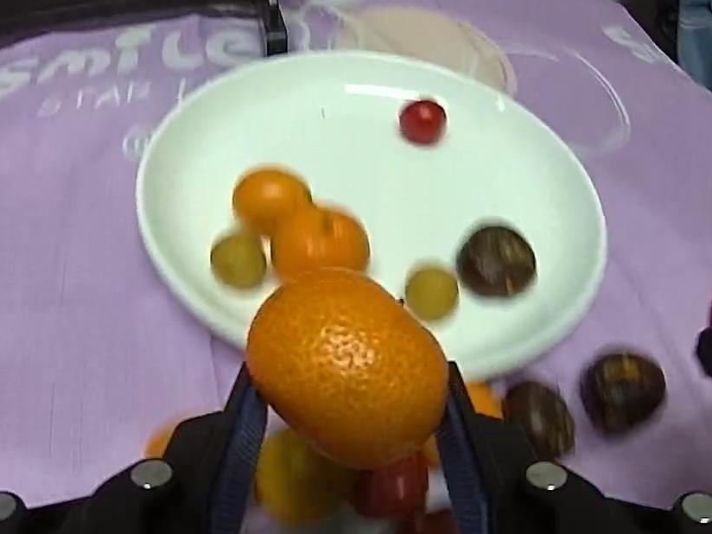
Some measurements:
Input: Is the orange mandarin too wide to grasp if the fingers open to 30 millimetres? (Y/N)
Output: Y.
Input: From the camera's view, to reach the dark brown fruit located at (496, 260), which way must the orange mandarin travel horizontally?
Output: Right.
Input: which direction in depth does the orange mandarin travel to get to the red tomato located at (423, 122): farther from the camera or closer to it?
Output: Farther.
